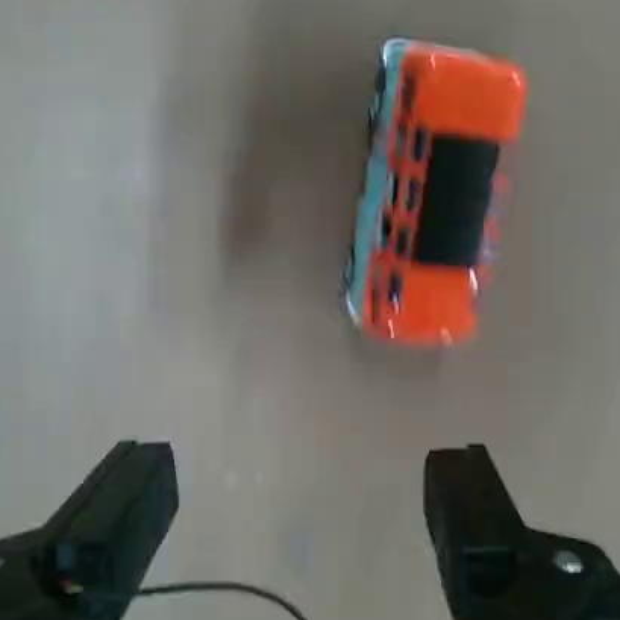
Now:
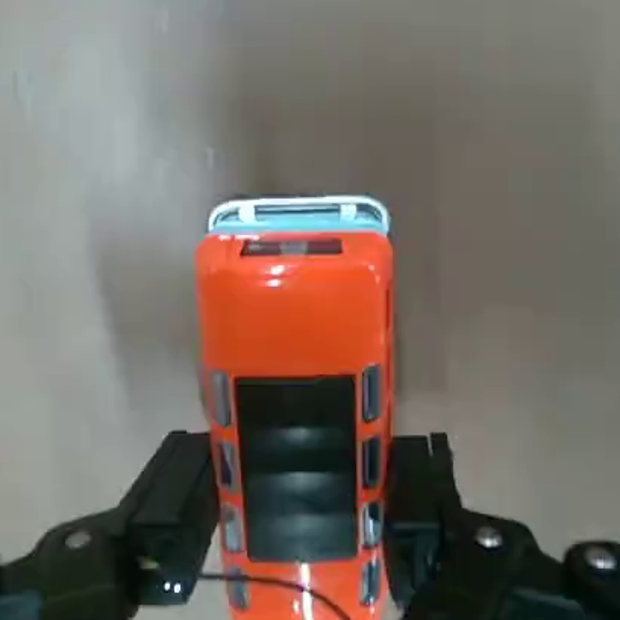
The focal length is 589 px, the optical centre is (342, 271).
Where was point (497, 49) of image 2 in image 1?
[430, 437]
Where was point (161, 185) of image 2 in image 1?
[230, 482]
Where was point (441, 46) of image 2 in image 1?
[400, 432]
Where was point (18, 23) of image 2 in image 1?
[177, 397]
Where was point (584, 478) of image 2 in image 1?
out of view
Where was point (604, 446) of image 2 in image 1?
out of view
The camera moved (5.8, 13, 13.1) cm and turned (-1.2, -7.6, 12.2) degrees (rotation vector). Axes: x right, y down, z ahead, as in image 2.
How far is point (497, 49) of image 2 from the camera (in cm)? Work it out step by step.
Match in image 1: (430, 437)
Lens distortion: small
With the camera's turn undone = (430, 437) rotated by (1.2, 7.6, -12.2) degrees = (544, 398)
Parallax in y = 398 - 49 = 349 px
Pixels from centre = 398 - 271 = 127 px
Depth = (focal length * move down - pixels from centre * move ahead) / parallax = (589 * 13 - 127 * 13.1) / 349 = (7657 - 1663.7) / 349 = 5993.3 / 349 = 17.2 cm
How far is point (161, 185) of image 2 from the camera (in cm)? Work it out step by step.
Match in image 1: (230, 482)
Lens distortion: small
With the camera's turn undone = (230, 482) rotated by (1.2, 7.6, -12.2) degrees = (354, 476)
Parallax in y = 476 - 185 = 291 px
Pixels from centre = 476 - 271 = 205 px
Depth = (focal length * move down - pixels from centre * move ahead) / parallax = (589 * 13 - 205 * 13.1) / 291 = (7657 - 2685.5) / 291 = 4971.5 / 291 = 17.1 cm
